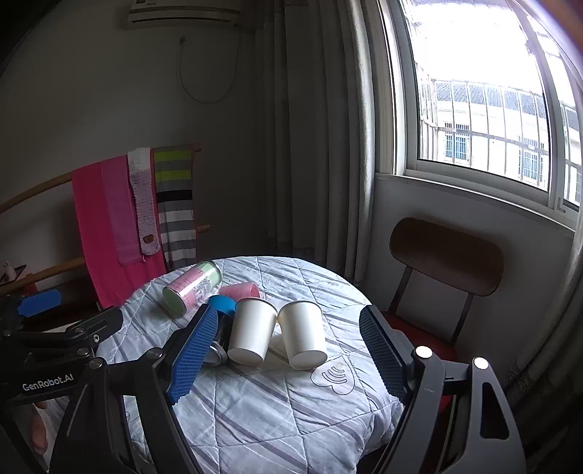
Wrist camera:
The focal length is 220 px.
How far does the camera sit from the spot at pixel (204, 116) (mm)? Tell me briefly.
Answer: The depth of the spot at pixel (204, 116) is 1246 millimeters.
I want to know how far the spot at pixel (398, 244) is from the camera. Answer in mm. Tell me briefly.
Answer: Looking through the camera, the spot at pixel (398, 244) is about 753 millimeters away.
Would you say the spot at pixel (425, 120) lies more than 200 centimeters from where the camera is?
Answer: No.
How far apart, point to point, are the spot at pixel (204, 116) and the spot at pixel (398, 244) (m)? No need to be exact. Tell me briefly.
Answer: The distance from the spot at pixel (204, 116) to the spot at pixel (398, 244) is 1.39 meters.
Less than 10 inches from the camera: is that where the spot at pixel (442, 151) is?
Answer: No.
